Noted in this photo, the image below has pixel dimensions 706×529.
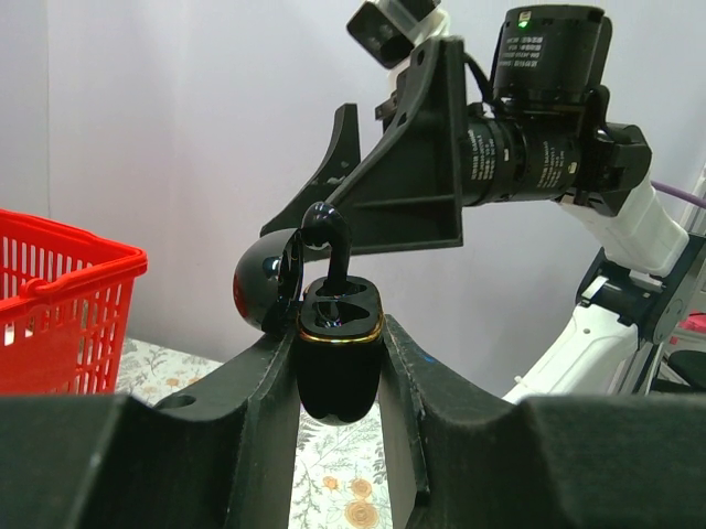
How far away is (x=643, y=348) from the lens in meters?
0.65

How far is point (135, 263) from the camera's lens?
1.623ft

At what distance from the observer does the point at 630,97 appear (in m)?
0.58

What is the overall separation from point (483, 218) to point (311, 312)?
594 mm

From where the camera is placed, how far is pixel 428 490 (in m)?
0.06

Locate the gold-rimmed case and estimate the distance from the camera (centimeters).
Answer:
[337, 380], 11.5 centimeters

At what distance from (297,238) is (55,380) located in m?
0.46

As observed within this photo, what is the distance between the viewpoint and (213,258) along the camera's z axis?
0.76 meters

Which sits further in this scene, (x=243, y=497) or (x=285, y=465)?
(x=285, y=465)

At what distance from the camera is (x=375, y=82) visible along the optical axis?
63.3 cm

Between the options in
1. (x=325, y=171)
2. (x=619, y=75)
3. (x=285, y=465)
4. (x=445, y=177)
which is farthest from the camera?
(x=619, y=75)

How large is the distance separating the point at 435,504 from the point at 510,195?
252mm

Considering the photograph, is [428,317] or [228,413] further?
[428,317]

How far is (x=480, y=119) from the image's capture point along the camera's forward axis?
264 mm

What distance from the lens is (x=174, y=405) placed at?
6.9 centimetres

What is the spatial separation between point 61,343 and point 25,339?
0.04 meters

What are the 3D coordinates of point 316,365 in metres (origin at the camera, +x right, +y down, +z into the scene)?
(-0.007, 0.025, 0.112)

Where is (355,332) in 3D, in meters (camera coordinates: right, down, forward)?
(0.003, 0.016, 0.111)
